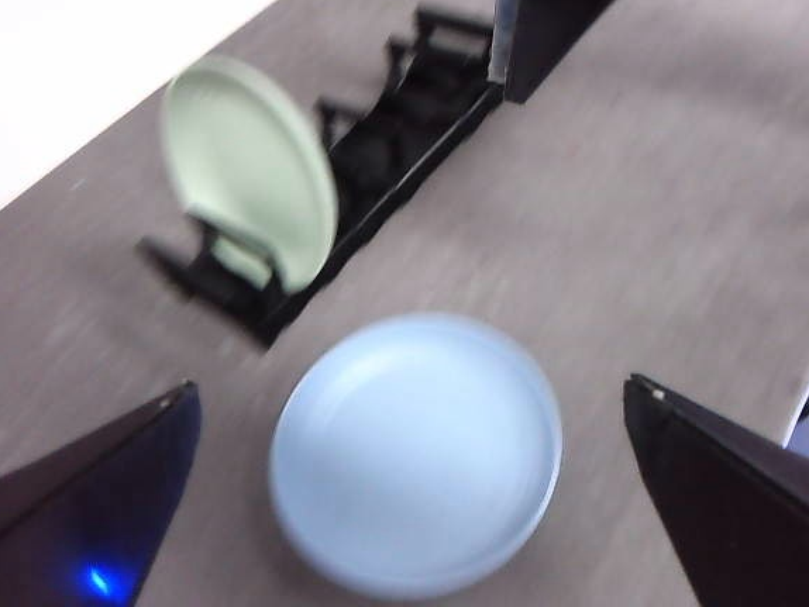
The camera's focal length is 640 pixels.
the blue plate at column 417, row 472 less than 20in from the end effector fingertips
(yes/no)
Yes
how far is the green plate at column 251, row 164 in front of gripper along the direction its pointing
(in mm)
About 422mm
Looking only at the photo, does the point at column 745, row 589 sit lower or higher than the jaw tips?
Lower
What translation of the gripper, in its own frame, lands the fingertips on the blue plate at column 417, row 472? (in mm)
3mm to the right, 216mm down, 252mm forward
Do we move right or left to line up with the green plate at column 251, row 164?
Left
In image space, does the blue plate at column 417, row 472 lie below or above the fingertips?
Below
